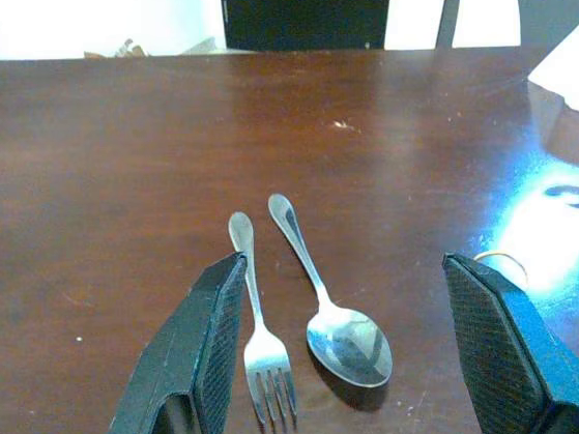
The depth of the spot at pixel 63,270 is 0.260 meters.
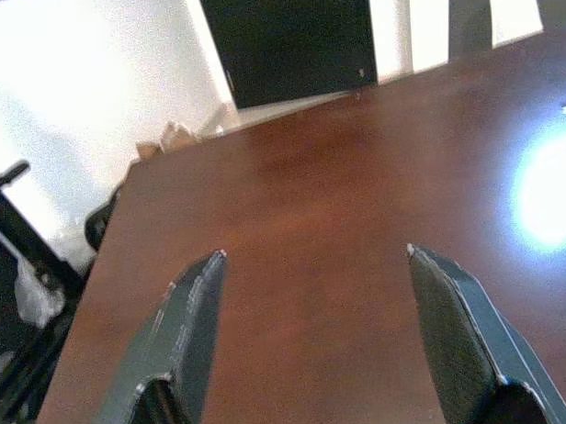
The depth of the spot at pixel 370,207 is 0.336 meters.
